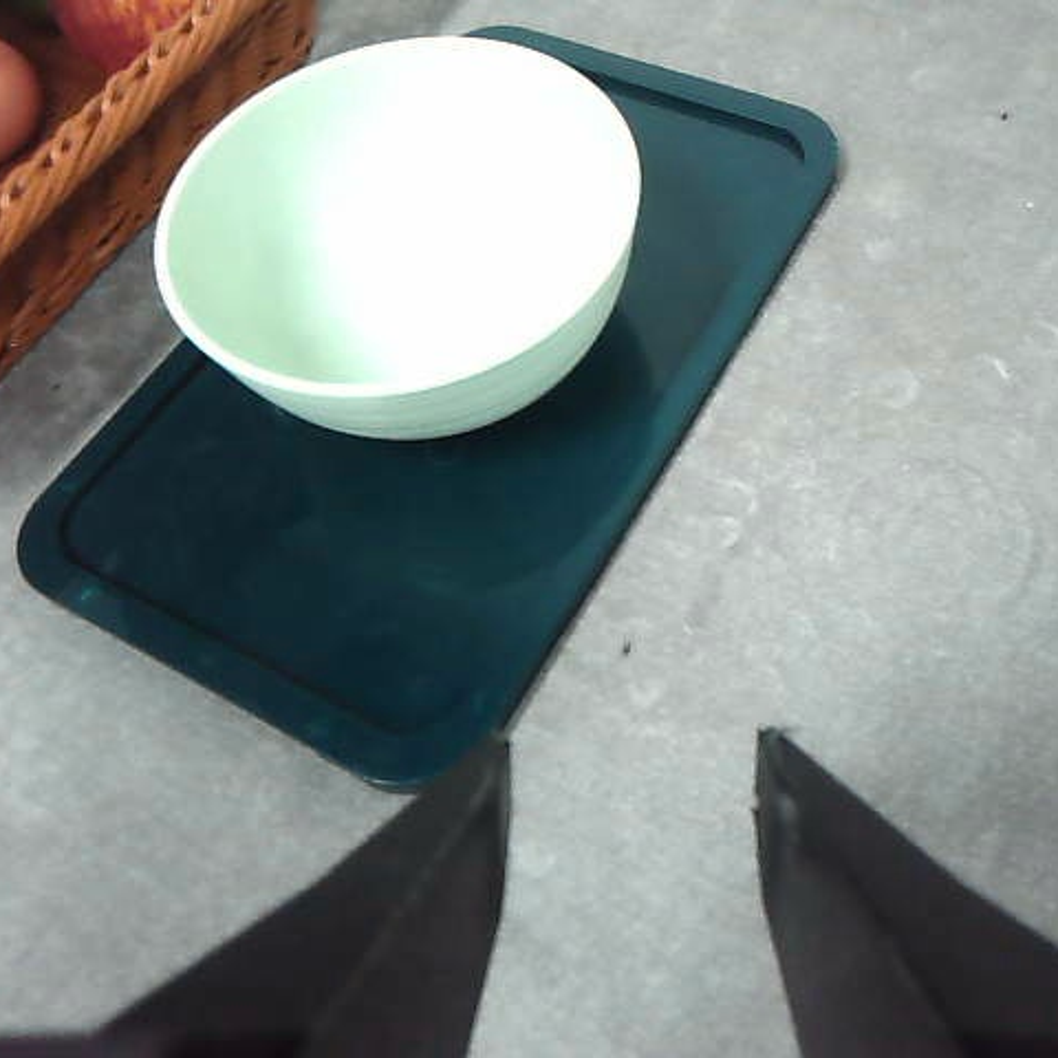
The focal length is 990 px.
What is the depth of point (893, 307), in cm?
32.0
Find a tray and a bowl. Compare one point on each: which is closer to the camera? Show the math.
Tray: pixel (378, 594), depth ≈ 28.3 cm
Bowl: pixel (393, 243), depth ≈ 32.8 cm
Compare the depths: 28.3 < 32.8
Closer: tray
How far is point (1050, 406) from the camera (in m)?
0.298
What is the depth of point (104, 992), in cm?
24.2
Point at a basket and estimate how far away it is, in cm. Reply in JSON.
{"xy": [45, 221], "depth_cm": 31.5}
